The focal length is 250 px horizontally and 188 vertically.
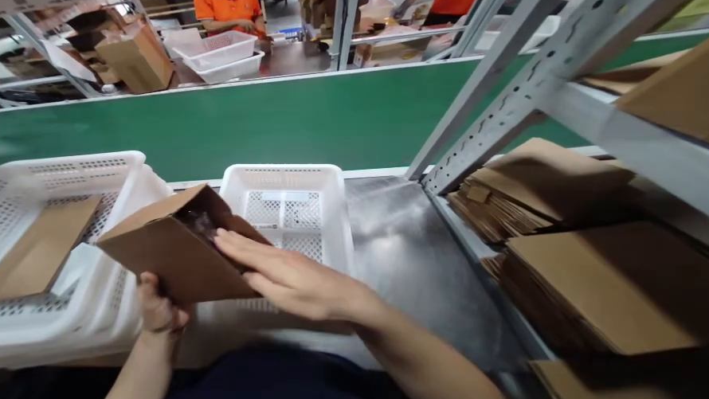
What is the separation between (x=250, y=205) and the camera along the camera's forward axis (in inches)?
27.10

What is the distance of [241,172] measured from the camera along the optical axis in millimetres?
659

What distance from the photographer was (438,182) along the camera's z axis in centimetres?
84.5

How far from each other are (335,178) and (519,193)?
35.3cm

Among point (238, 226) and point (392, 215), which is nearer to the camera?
point (238, 226)

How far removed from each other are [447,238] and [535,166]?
296 mm

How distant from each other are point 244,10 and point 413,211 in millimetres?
1773

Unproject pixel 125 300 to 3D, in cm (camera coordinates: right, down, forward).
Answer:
(-31.9, 20.2, 31.0)

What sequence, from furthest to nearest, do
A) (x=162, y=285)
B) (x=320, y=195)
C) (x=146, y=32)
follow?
1. (x=146, y=32)
2. (x=320, y=195)
3. (x=162, y=285)

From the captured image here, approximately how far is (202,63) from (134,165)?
3.549ft

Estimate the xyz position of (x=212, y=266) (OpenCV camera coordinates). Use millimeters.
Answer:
(-137, 91, 238)

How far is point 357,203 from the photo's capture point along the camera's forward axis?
846mm

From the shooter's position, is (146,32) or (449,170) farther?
(146,32)

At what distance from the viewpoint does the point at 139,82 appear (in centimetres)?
94.5

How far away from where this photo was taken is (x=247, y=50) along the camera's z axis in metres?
1.076

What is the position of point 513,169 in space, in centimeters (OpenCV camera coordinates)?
(31.0, -9.3, 67.5)

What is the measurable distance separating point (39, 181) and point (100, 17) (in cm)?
212.6

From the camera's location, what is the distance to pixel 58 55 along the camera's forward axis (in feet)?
2.320

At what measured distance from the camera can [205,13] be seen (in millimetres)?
1119

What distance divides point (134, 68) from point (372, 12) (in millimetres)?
1814

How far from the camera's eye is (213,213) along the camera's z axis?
278 millimetres

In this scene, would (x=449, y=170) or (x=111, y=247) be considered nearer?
(x=111, y=247)

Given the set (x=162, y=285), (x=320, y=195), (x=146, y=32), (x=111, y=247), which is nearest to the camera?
(x=111, y=247)
